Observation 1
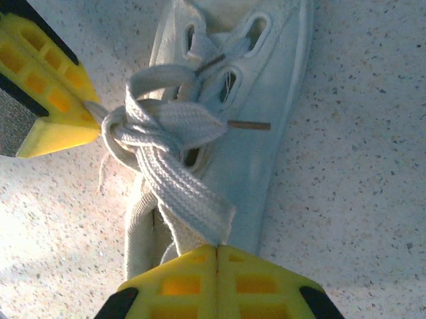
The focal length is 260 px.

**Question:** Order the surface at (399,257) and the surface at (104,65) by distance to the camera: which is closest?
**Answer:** the surface at (399,257)

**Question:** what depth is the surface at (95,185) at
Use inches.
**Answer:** 8.7 inches

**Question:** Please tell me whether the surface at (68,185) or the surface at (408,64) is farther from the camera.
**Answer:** the surface at (68,185)

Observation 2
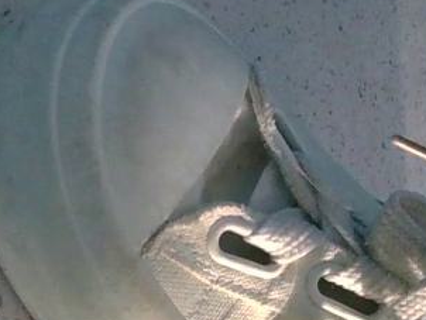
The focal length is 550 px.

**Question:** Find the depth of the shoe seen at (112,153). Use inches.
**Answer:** 4.8 inches

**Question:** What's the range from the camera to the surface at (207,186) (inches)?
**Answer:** 5.4 inches

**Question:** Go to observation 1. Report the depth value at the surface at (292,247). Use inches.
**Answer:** 7.3 inches

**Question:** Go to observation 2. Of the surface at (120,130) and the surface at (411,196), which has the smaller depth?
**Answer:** the surface at (120,130)

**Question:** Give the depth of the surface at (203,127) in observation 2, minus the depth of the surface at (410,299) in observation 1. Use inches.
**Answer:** -1.2 inches

